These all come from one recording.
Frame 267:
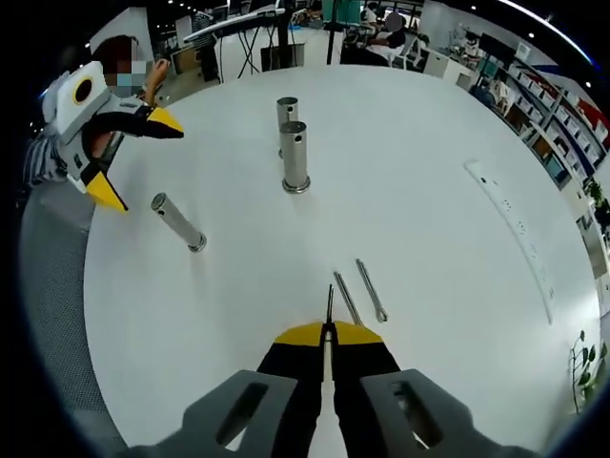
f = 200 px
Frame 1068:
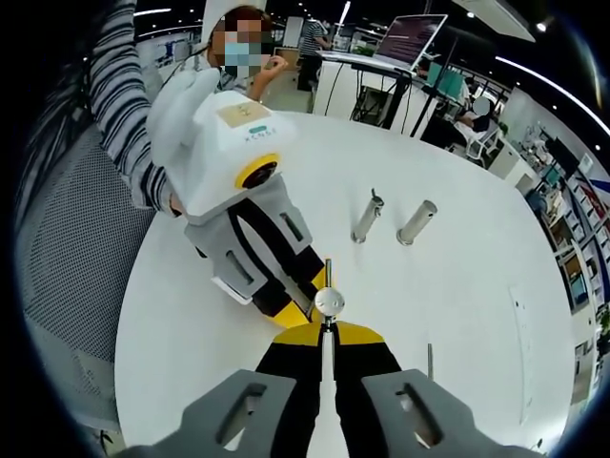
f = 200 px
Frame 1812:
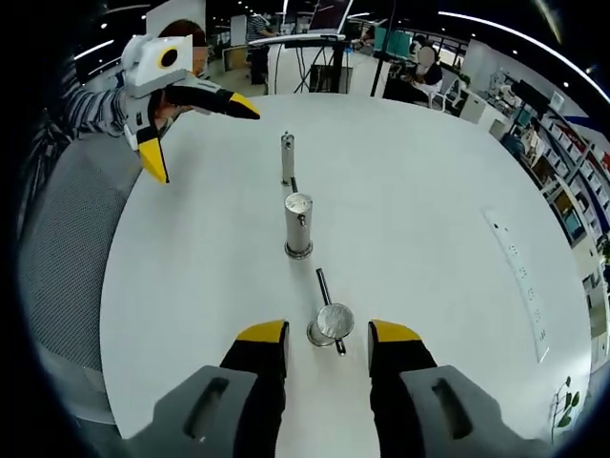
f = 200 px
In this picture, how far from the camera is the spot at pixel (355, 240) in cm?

The depth of the spot at pixel (355, 240) is 20.1 centimetres.

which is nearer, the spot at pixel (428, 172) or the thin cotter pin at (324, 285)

Comparing the spot at pixel (428, 172) and the thin cotter pin at (324, 285), the smaller distance from the camera belongs to the thin cotter pin at (324, 285).

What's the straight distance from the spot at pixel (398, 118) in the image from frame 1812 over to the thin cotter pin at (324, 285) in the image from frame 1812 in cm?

The actual distance between the spot at pixel (398, 118) in the image from frame 1812 and the thin cotter pin at (324, 285) in the image from frame 1812 is close to 44.1 centimetres.

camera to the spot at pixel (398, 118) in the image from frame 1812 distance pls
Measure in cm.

The depth of the spot at pixel (398, 118) in the image from frame 1812 is 40.2 centimetres.

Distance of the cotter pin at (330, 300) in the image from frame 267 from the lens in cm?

Judging by eye, the cotter pin at (330, 300) in the image from frame 267 is 13.7 centimetres from the camera.

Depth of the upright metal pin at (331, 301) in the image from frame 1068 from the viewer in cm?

The camera sees the upright metal pin at (331, 301) in the image from frame 1068 at a depth of 12.2 centimetres.

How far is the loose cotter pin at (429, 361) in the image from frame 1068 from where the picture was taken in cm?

From where the picture was taken, the loose cotter pin at (429, 361) in the image from frame 1068 is about 15.5 centimetres away.

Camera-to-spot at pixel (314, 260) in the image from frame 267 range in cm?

Looking through the camera, the spot at pixel (314, 260) in the image from frame 267 is about 15.5 centimetres away.

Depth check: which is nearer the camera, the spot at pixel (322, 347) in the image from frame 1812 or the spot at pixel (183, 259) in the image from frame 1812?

Between the spot at pixel (322, 347) in the image from frame 1812 and the spot at pixel (183, 259) in the image from frame 1812, the one more in the foreground is the spot at pixel (322, 347) in the image from frame 1812.

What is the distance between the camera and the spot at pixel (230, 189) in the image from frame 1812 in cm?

Seen from the camera, the spot at pixel (230, 189) in the image from frame 1812 lies at a depth of 22.7 centimetres.

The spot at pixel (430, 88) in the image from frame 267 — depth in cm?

From where the picture was taken, the spot at pixel (430, 88) in the image from frame 267 is about 40.8 centimetres away.

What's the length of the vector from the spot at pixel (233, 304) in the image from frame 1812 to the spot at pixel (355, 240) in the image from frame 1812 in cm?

The vector from the spot at pixel (233, 304) in the image from frame 1812 to the spot at pixel (355, 240) in the image from frame 1812 has a length of 13.1 centimetres.

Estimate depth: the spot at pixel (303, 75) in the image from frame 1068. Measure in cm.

From the lens, the spot at pixel (303, 75) in the image from frame 1068 is about 256.9 centimetres away.

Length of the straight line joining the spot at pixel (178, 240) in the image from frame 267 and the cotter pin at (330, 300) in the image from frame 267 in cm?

Measured point to point, the spot at pixel (178, 240) in the image from frame 267 and the cotter pin at (330, 300) in the image from frame 267 are 14.5 centimetres apart.

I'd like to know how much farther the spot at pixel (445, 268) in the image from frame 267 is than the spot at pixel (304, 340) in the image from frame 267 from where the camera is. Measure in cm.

The additional distance from the camera to the spot at pixel (445, 268) in the image from frame 267, beyond the spot at pixel (304, 340) in the image from frame 267, is 6.6 centimetres.

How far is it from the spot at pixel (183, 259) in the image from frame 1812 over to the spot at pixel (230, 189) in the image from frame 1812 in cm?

The Euclidean distance from the spot at pixel (183, 259) in the image from frame 1812 to the spot at pixel (230, 189) in the image from frame 1812 measures 10.1 centimetres.

